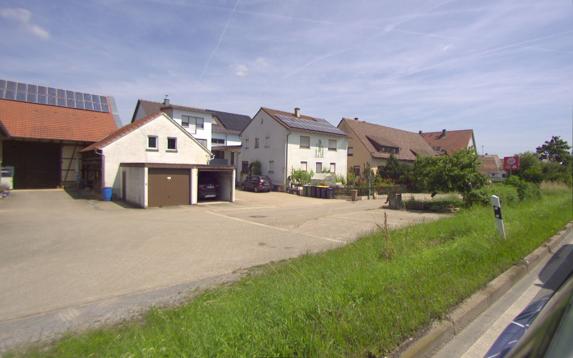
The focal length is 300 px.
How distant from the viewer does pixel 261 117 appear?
34.7 meters

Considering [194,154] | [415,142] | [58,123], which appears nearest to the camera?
[194,154]

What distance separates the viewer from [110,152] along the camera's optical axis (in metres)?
20.9

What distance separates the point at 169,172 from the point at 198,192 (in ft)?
9.37

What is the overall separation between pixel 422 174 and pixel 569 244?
13066 millimetres

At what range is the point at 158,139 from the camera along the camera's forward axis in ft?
75.3

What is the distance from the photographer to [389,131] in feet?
171

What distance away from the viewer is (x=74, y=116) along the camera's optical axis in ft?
101

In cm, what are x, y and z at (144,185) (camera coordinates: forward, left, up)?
(1676, 782, -53)

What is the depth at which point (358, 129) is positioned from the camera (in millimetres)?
45116

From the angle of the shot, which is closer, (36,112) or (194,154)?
(194,154)

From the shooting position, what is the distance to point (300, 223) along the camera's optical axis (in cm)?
1259

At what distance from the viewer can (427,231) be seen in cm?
882

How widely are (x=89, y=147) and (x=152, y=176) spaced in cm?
1335

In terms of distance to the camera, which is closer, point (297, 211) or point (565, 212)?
point (565, 212)

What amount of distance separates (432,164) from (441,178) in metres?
1.42

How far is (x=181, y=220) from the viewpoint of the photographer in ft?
42.1

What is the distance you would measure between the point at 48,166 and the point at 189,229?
85.5ft

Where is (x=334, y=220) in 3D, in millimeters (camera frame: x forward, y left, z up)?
(13396, -2365, -1951)

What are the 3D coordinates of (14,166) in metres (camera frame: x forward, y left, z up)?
(26.71, 24.21, 0.81)

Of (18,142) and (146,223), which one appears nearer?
(146,223)

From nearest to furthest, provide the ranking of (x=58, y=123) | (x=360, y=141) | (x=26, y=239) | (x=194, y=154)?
(x=26, y=239) → (x=194, y=154) → (x=58, y=123) → (x=360, y=141)

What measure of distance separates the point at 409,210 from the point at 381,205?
12.5 feet
